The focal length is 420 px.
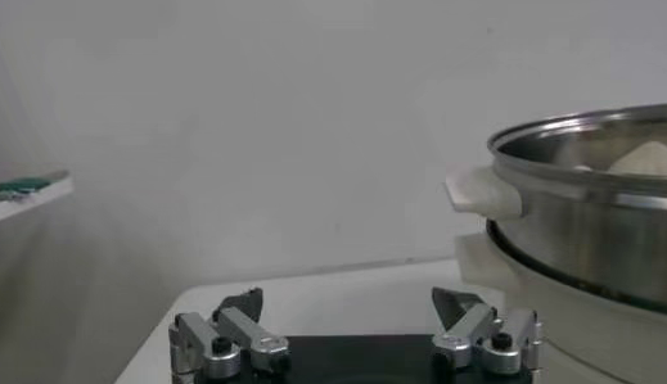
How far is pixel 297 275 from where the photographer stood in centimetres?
66.9

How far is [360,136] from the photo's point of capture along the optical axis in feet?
1.996

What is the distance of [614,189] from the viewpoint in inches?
8.64

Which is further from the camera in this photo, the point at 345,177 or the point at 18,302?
the point at 18,302

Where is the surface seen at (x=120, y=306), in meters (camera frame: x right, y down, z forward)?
(-0.358, 0.192, 0.696)

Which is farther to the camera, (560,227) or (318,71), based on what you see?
(318,71)

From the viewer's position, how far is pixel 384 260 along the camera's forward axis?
658 mm

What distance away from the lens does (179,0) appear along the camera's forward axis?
565 mm

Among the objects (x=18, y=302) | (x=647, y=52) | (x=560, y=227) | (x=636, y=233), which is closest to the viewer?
(x=636, y=233)

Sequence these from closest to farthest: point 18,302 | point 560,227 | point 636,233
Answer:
point 636,233 → point 560,227 → point 18,302

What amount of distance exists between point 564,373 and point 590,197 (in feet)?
0.415

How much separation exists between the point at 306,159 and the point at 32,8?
43.2 cm

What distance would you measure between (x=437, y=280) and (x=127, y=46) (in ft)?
1.775

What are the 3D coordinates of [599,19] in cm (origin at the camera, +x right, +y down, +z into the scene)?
(34.9, -22.6, 55.7)

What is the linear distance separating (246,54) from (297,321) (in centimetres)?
36.5

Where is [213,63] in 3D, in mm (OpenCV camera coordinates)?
(-167, -179, 587)

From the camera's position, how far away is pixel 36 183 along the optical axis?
49.0 cm

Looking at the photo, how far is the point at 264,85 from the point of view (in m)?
0.593

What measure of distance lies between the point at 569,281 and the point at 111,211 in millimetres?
632

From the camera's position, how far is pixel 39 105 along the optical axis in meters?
0.610

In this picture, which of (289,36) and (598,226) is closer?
(598,226)

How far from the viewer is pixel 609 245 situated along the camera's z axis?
227mm

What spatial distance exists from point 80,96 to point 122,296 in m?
0.323
